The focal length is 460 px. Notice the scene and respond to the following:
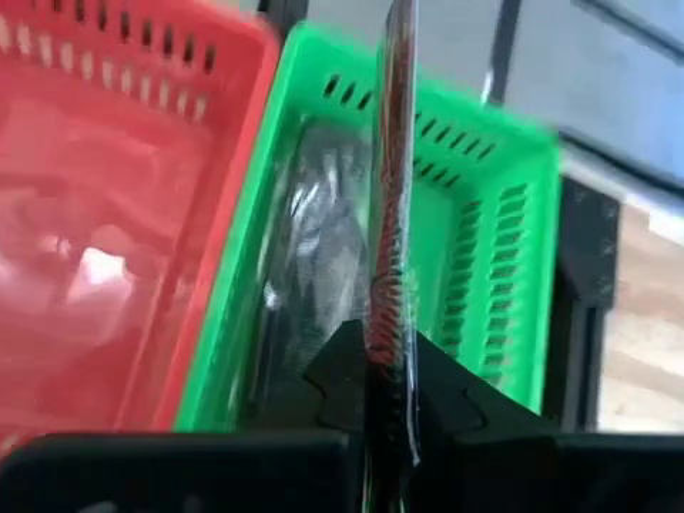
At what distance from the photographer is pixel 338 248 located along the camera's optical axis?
18.4 centimetres

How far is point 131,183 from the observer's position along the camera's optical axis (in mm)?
178

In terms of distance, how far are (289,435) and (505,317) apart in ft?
0.512

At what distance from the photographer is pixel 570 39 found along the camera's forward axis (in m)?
1.587

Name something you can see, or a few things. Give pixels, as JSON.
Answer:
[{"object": "thin foil packet", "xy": [395, 214]}]

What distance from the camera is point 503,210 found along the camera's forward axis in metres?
0.198

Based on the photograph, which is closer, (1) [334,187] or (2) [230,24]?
(2) [230,24]

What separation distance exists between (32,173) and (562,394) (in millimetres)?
235

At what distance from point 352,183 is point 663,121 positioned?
1913mm

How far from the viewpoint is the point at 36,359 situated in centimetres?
15.6

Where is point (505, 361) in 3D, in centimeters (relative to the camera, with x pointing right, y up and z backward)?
(5.9, -3.8, -17.0)

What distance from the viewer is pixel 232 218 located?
0.134 meters

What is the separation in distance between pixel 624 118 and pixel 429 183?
5.612 ft

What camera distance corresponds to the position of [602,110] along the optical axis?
1564mm

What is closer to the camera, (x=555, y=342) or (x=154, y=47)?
(x=154, y=47)

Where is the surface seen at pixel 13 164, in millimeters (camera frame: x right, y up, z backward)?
(-119, 33, -164)

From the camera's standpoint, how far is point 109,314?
16.7 centimetres

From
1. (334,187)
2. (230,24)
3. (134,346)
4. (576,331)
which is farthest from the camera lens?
(576,331)
